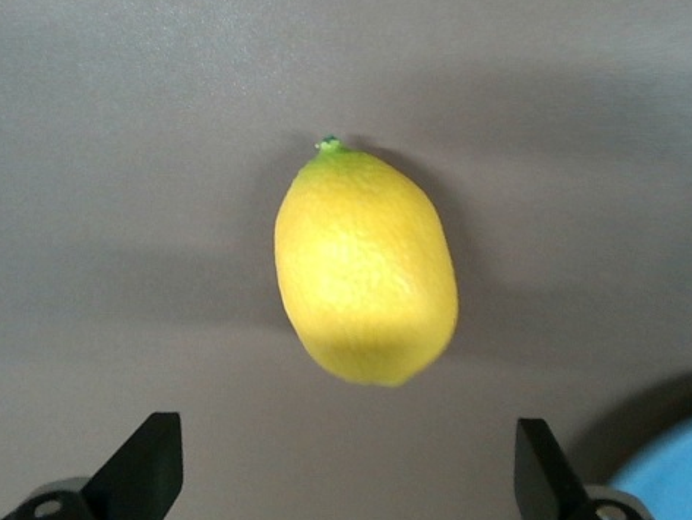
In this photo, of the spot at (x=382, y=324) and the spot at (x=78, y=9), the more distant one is the spot at (x=78, y=9).
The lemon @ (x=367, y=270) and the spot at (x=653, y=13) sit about 15 centimetres from each other.
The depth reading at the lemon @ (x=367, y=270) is 18 centimetres.
